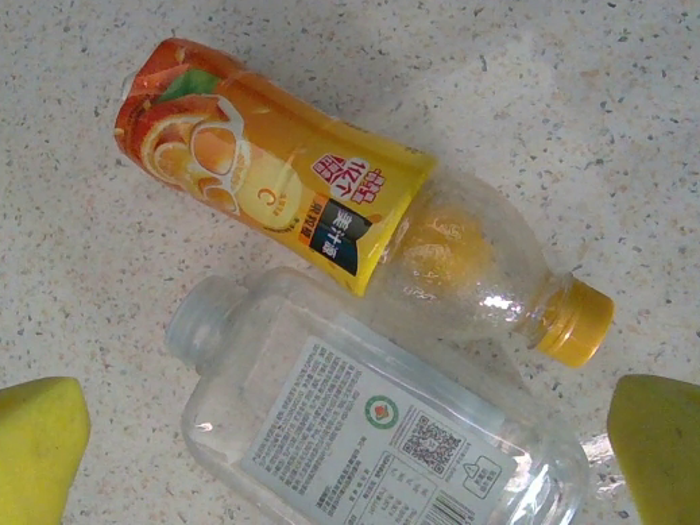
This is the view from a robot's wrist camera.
Q1. To back the gripper away from the white printed label at pixel <376, 437> along the image's horizontal axis, should it move left or right?
A1. left

Q2. Across the image, toward the orange cap at pixel <576, 323>, which way does the white printed label at pixel <376, 437> need to go? Left or right?
A2. right

Q3. On screen, must the white printed label at pixel <376, 437> move down or up to reach the orange cap at pixel <576, 323>?
A3. up

